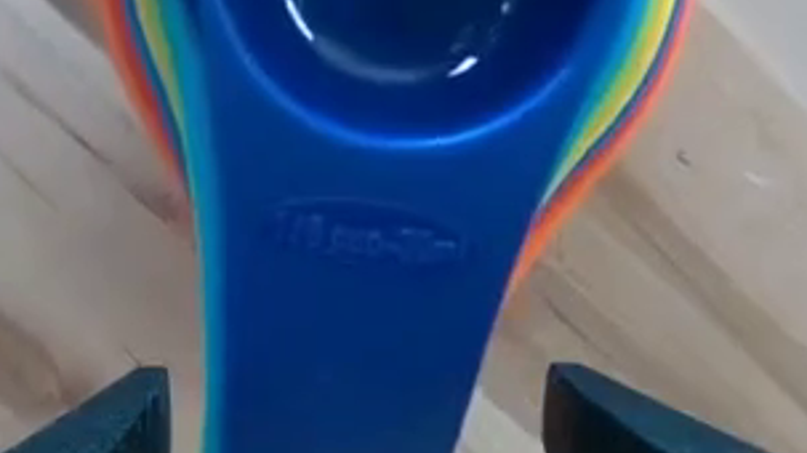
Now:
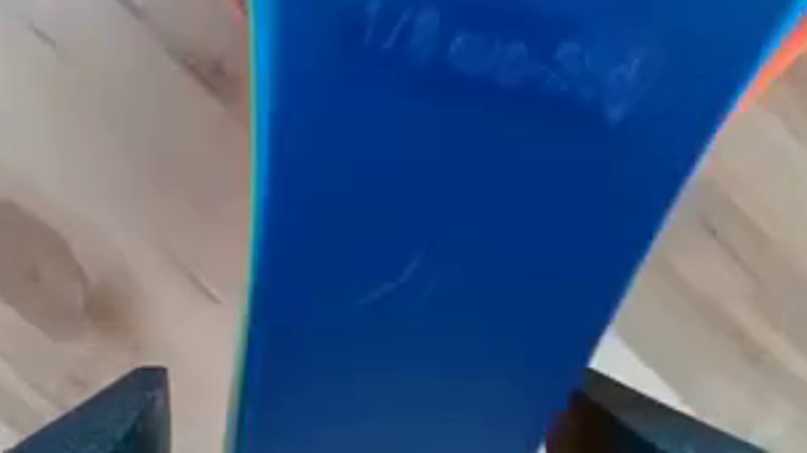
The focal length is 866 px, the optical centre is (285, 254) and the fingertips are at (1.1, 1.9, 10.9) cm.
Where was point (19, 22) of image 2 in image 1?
[7, 169]
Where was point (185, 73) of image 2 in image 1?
[139, 204]
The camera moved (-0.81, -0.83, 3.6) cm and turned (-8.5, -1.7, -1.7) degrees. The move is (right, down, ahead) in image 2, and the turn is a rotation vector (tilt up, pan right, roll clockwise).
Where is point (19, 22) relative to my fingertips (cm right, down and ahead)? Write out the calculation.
In image 1: (7, 169)
Lens distortion: small
Corrected for the turn = (7, 169) rotated by (8.5, 1.7, 1.7) degrees = (33, 30)
Shift in x = 33 - 19 = 14 px
Pixels from centre = 33 - 285 = -252 px
Depth = (focal length * move right - pixels from centre * move ahead) / shift = (866 * (-0.81) - (-252) * 3.6) / 14 = (-701.46 - (-907.2)) / 14 = 205.74 / 14 = 14.7 cm
Right of the camera = (x - centre x) * depth / focal length = (19 - 285) * 14.7 / 866 = -4.5 cm
Down from the camera = (y - centre y) * depth / focal length = (22 - 254) * 14.7 / 866 = -3.9 cm
From the fingertips = (right, down, depth) - fingertips = (-4.5, -3.9, 14.7) - (1.1, 1.9, 10.9) = (-5.6, -5.8, 3.8) cm
Would closing now pinch that exact spot? no
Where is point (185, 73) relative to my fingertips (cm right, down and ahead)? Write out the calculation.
In image 1: (139, 204)
Lens distortion: small, but the shift is too small to rely on once the turn is undone
Depth by eye ~ 14.6 cm
Right of the camera = (x - centre x) * depth / focal length = (185 - 285) * 14.6 / 866 = -1.7 cm
Down from the camera = (y - centre y) * depth / focal length = (73 - 254) * 14.6 / 866 = -3.1 cm
From the fingertips = (right, down, depth) - fingertips = (-1.7, -3.1, 14.6) - (1.1, 1.9, 10.9) = (-2.8, -5.0, 3.7) cm
Would closing now pinch that exact spot? no
